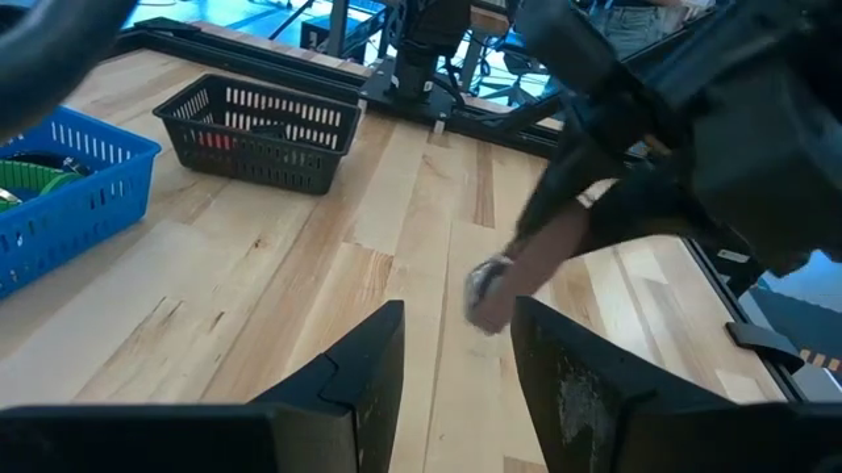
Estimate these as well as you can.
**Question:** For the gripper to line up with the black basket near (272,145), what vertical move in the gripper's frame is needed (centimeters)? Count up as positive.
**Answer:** 1.1

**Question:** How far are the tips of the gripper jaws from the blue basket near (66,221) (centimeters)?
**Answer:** 25.8

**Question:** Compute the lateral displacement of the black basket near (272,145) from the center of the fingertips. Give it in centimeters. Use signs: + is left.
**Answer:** 13.4

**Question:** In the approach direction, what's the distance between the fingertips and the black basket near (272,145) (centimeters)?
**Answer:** 25.4

